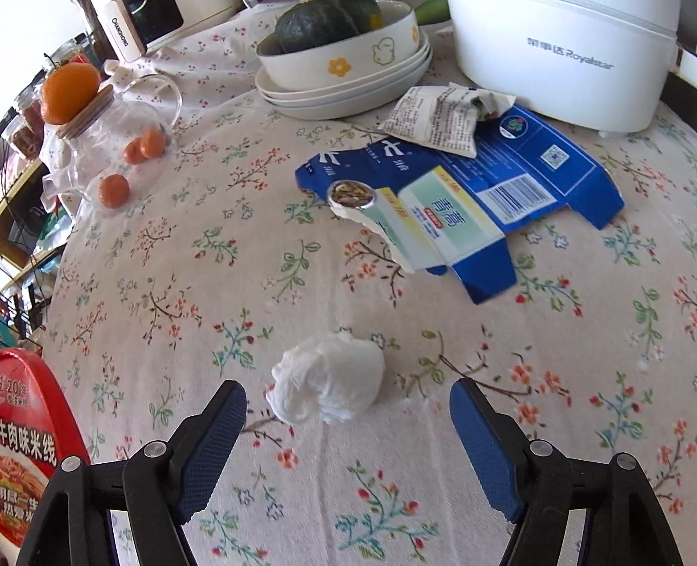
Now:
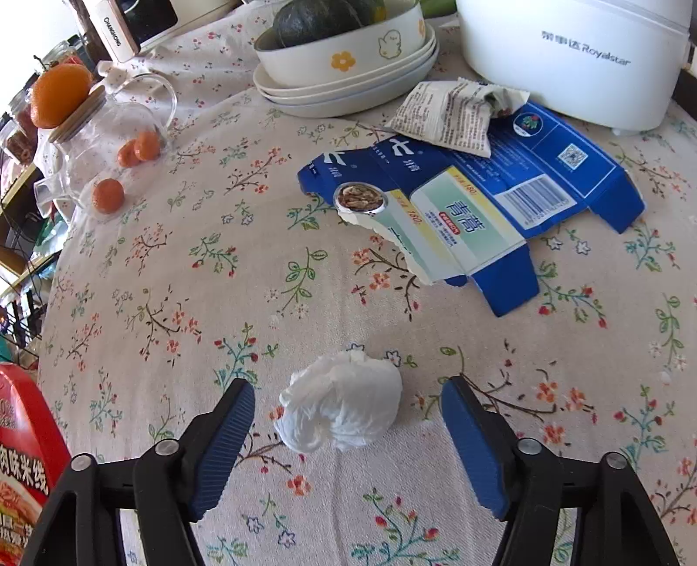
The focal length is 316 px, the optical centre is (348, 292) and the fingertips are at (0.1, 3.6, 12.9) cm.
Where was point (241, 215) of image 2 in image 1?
[241, 210]
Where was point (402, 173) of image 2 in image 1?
[391, 172]
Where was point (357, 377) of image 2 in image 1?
[342, 353]
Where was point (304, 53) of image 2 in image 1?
[303, 59]
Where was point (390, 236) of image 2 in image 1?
[378, 229]
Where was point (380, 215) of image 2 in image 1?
[369, 210]
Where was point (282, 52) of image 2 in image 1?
[282, 57]
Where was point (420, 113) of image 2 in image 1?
[410, 117]
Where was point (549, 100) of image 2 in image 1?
[535, 104]
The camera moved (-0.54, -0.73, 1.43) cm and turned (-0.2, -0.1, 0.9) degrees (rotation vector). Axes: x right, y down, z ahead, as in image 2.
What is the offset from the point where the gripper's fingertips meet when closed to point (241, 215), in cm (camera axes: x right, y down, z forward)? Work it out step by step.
Same point in image 1: (241, 210)
Lens distortion: small
Without the rotation = (241, 210) rotated by (0.2, 0.1, -0.9) degrees = (240, 211)
Shift in y = 211 − 215 = -4 px, too small to triangulate
Depth by eye ≈ 21.7 cm
Right of the camera ≈ -7.9 cm
Down from the camera ≈ -5.7 cm
Offset = (right, down, depth) − fingertips = (-7.9, -5.7, 21.7) − (0.1, 3.6, 12.9) = (-8.0, -9.3, 8.8) cm
Between the fingers? no
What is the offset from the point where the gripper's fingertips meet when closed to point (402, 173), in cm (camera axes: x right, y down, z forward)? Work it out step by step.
Same point in image 1: (391, 172)
Lens distortion: small
Without the rotation = (391, 172) rotated by (0.2, 0.1, -0.9) degrees = (390, 170)
Shift in x = 390 − 402 = -12 px
Pixels from centre = 390 − 348 = 42 px
Depth = (focal length × move right − pixels from centre × move ahead) ÷ shift = (316 × (-0.54) − 42 × 1.43) ÷ (-12) = (-170.64 − 60.06) ÷ (-12) = -230.7 ÷ (-12) = 19.2 cm
Right of the camera ≈ 3.5 cm
Down from the camera ≈ -7.8 cm
Offset = (right, down, depth) − fingertips = (3.5, -7.8, 19.2) − (0.1, 3.6, 12.9) = (3.4, -11.4, 6.3) cm
Between the fingers? no
